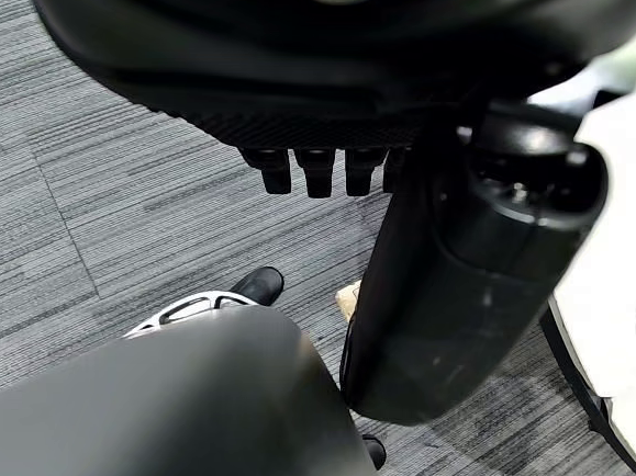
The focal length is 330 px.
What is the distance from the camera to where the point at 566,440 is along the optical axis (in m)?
0.637

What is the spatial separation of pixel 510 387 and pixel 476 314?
754mm

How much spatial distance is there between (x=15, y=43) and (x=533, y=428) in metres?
1.243

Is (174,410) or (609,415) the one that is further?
(609,415)

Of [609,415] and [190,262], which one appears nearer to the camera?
[609,415]

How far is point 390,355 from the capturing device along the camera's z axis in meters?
0.063

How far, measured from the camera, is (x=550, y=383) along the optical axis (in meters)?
0.654

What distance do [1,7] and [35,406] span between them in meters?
0.905

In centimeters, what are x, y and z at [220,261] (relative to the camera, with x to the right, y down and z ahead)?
(-17.7, 4.4, 62.5)

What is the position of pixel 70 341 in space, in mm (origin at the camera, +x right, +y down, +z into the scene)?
(-408, 173, 584)

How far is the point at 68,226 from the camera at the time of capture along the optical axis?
0.613m

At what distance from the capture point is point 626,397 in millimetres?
273

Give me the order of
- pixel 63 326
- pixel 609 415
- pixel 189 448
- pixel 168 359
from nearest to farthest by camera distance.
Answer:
pixel 189 448 < pixel 168 359 < pixel 609 415 < pixel 63 326

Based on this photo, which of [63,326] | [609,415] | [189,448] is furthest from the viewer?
[63,326]

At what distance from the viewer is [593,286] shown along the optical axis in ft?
0.934

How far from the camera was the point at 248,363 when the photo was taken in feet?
0.427

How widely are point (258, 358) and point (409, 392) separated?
7.9 cm

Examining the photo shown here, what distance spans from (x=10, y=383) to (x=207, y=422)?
0.668 metres

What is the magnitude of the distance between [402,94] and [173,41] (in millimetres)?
32

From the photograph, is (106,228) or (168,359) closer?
(168,359)

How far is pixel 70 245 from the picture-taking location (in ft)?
1.997

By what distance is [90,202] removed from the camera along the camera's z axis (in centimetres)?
62.3

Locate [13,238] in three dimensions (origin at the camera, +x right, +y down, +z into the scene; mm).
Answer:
(-511, 2, 603)
